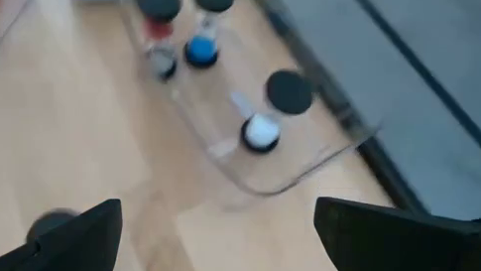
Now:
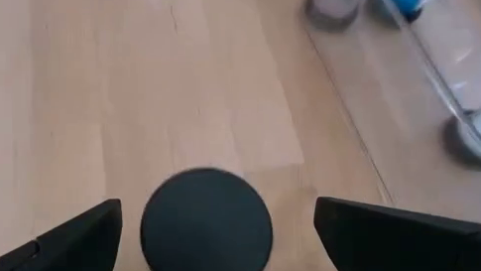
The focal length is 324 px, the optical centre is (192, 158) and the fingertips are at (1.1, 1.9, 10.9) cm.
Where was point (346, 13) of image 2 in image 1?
[165, 70]
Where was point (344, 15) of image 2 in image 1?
[164, 72]
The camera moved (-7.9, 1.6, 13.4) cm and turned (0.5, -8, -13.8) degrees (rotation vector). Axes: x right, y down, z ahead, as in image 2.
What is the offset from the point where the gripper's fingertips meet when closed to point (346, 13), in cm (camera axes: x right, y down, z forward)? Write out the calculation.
Same point in image 1: (165, 70)
Lens distortion: small
Without the rotation = (165, 70) rotated by (-0.5, 8, 13.8) degrees = (231, 74)
Shift in x = 231 - 346 = -115 px
Pixels from centre = 231 - 192 = 39 px
Depth = (focal length · move right - pixels from centre · move ahead) / shift = (324 · (-7.9) - 39 · 13.4) / (-115) = (-2559.6 - 522.6) / (-115) = -3082.2 / (-115) = 26.8 cm
Right of the camera ≈ 12.9 cm
Down from the camera ≈ -12.1 cm
Offset = (right, down, depth) - fingertips = (12.9, -12.1, 26.8) - (1.1, 1.9, 10.9) = (11.8, -14.0, 15.9) cm
Is that point where the fingertips would close? no
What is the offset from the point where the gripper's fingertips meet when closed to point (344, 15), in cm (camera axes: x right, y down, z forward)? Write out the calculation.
Same point in image 1: (164, 72)
Lens distortion: small
Without the rotation = (164, 72) rotated by (-0.5, 8, 13.8) degrees = (230, 76)
Shift in x = 230 - 344 = -114 px
Pixels from centre = 230 - 192 = 38 px
Depth = (focal length · move right - pixels from centre · move ahead) / shift = (324 · (-7.9) - 38 · 13.4) / (-114) = (-2559.6 - 509.2) / (-114) = -3068.8 / (-114) = 26.9 cm
Right of the camera ≈ 12.8 cm
Down from the camera ≈ -12.0 cm
Offset = (right, down, depth) - fingertips = (12.8, -12.0, 26.9) - (1.1, 1.9, 10.9) = (11.7, -13.9, 16.0) cm
Is that point where the fingertips would close? no
